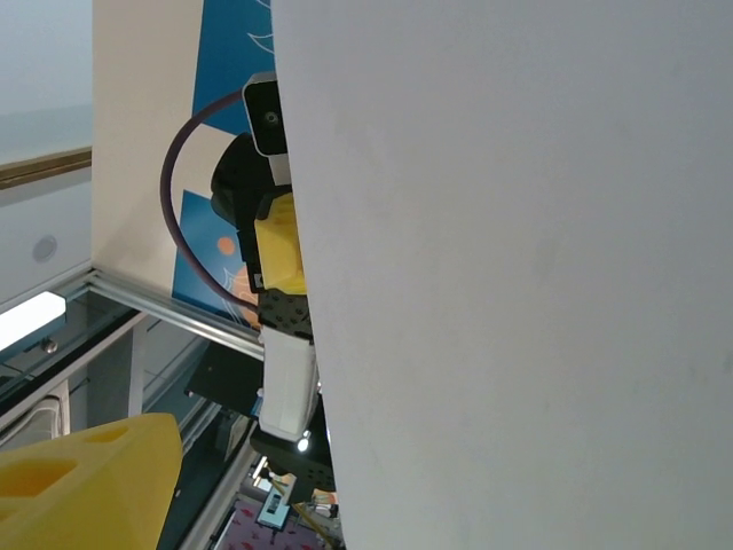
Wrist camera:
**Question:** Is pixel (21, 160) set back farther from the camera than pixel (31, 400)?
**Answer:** No.

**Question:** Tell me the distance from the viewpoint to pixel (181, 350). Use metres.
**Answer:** Roughly 4.69 meters.

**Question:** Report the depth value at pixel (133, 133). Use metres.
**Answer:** Roughly 0.75 meters.

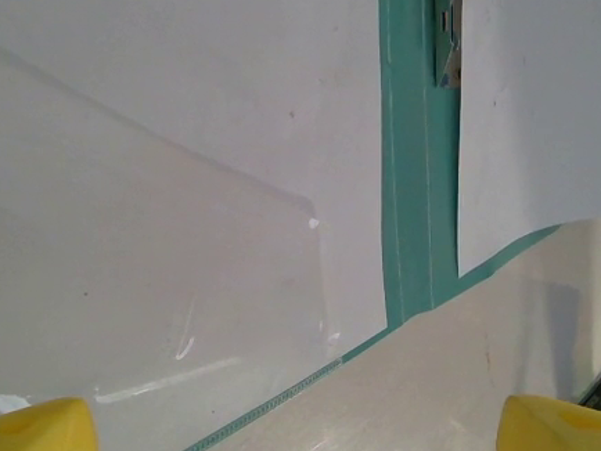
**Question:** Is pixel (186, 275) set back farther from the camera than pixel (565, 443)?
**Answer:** Yes.

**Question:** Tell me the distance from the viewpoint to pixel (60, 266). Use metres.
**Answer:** Roughly 0.14 meters.

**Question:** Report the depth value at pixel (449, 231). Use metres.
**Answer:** Roughly 0.27 meters.

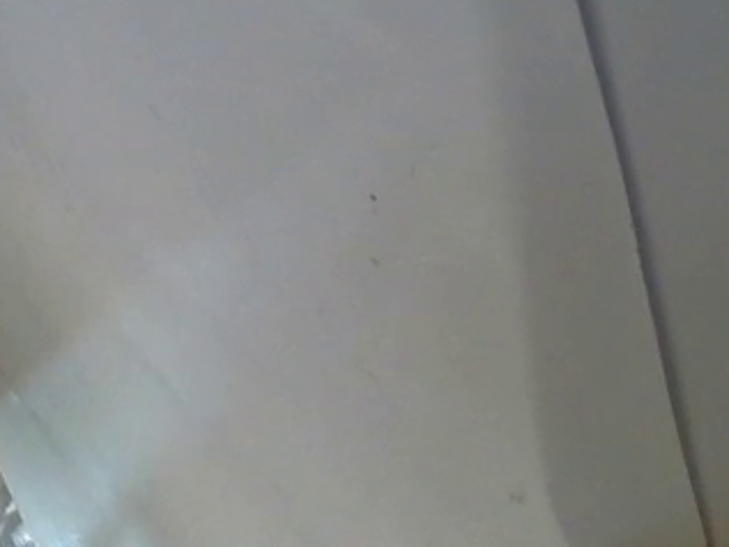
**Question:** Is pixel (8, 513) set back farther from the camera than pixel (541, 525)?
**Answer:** Yes.

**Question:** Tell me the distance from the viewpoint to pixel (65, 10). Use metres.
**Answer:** Roughly 0.12 meters.

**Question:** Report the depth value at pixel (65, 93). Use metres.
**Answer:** Roughly 0.13 meters.

